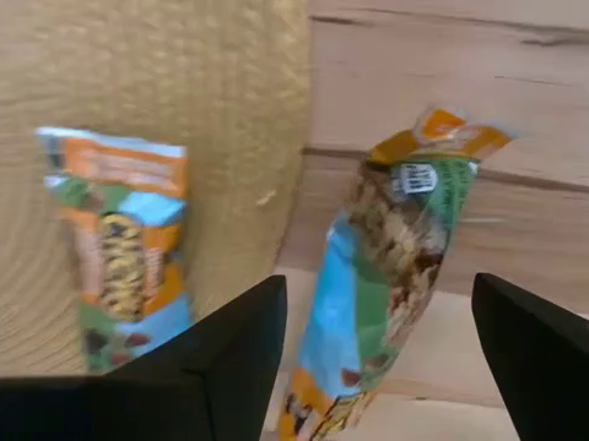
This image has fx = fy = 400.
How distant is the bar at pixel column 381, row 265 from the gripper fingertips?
1 cm

